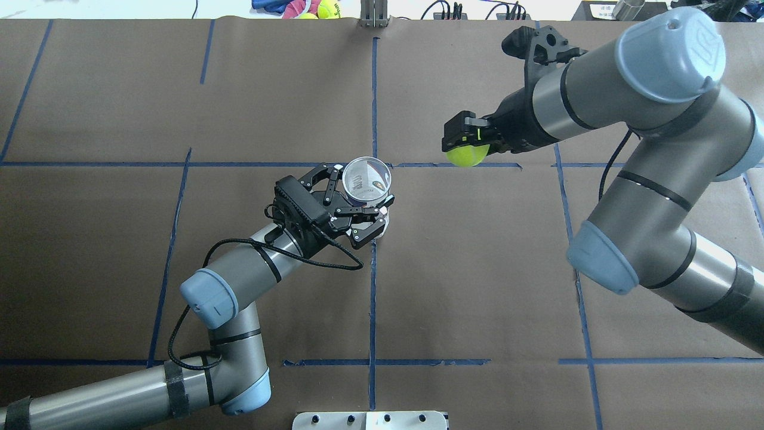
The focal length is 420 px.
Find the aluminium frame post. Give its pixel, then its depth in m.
(373, 13), 0.992 m
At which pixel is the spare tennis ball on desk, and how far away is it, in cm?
(326, 9), 111.5 cm
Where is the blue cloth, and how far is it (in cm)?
(279, 6), 117.0 cm
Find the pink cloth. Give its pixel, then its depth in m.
(295, 7), 1.164 m
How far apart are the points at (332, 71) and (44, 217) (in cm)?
67.7
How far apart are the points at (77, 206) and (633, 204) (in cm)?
97.9
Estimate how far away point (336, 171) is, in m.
0.664
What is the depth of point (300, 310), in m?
0.789
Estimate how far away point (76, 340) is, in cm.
76.1
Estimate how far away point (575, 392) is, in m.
0.739
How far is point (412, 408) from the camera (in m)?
0.727
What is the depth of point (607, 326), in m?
0.787
